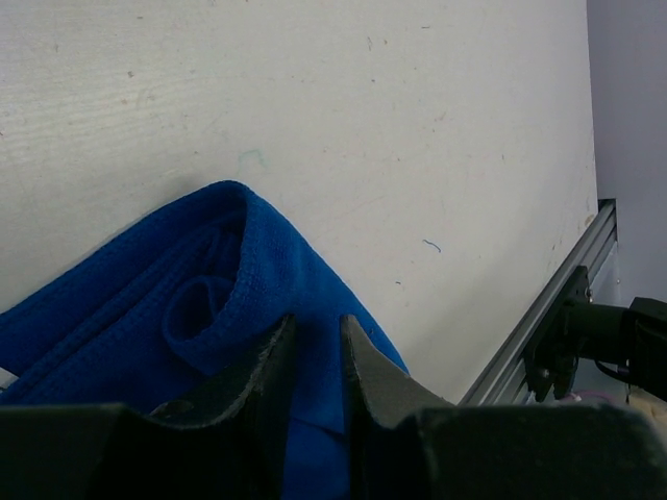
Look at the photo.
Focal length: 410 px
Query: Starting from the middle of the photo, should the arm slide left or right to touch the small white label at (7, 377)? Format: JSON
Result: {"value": "left"}
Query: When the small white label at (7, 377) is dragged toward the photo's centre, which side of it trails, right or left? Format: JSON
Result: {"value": "left"}
